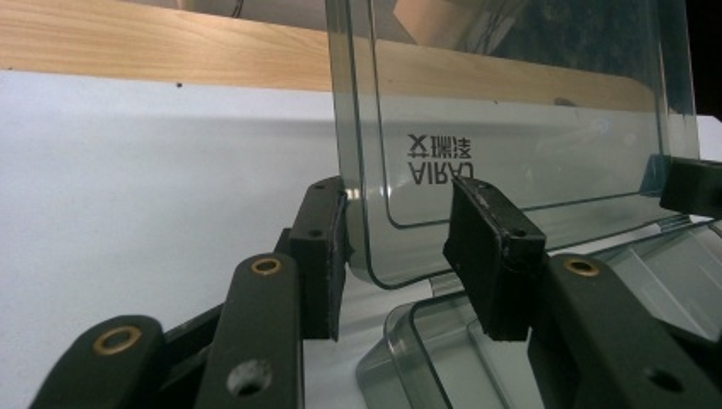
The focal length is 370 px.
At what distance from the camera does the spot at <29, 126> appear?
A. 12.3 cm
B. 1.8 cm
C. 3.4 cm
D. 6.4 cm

A. 12.3 cm

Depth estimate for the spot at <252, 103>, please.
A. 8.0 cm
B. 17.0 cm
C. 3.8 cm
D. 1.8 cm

B. 17.0 cm

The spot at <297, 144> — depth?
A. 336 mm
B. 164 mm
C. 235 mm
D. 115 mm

B. 164 mm

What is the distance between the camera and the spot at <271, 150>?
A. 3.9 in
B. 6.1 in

B. 6.1 in

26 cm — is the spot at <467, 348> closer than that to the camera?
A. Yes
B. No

A. Yes

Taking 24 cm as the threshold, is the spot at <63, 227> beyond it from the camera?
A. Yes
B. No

B. No

